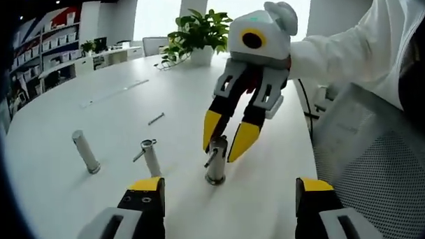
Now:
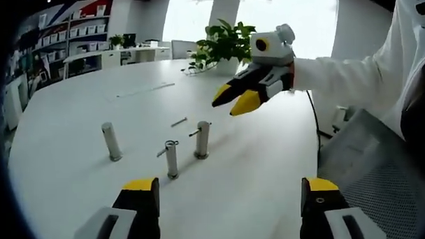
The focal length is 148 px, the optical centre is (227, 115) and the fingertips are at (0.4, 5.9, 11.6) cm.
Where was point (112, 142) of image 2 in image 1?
[86, 152]
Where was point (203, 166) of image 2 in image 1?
[186, 165]
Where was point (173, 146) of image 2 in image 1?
[150, 146]
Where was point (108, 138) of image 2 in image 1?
[81, 149]
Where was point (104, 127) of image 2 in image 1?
[75, 137]
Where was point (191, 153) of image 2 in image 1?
[172, 151]
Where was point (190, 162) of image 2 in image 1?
[172, 162]
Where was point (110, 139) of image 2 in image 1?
[83, 150]
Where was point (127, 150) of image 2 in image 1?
[105, 159]
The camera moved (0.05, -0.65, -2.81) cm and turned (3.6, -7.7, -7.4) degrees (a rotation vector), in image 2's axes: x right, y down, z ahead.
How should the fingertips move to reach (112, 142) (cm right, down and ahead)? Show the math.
In image 1: (86, 152)
Lens distortion: too large to triangulate
Depth ≈ 17.8 cm
Right of the camera ≈ -18.0 cm
Down from the camera ≈ 4.2 cm
From the fingertips = (right, down, depth) − fingertips = (-18.0, 4.2, 17.8) − (0.4, 5.9, 11.6) = (-18.4, -1.7, 6.2) cm
Would the fingertips close on that exact spot? no
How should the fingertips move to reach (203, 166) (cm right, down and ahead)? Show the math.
In image 1: (186, 165)
Lens distortion: small
Without the rotation = (186, 165) rotated by (-3.6, 7.7, 7.4) degrees = (199, 169)
Disparity in x = 199 − 203 = -4 px, too small to triangulate
Depth ≈ 23.3 cm
Right of the camera ≈ -4.0 cm
Down from the camera ≈ 8.5 cm
From the fingertips = (right, down, depth) − fingertips = (-4.0, 8.5, 23.3) − (0.4, 5.9, 11.6) = (-4.4, 2.6, 11.7) cm
Would the fingertips close on that exact spot? no
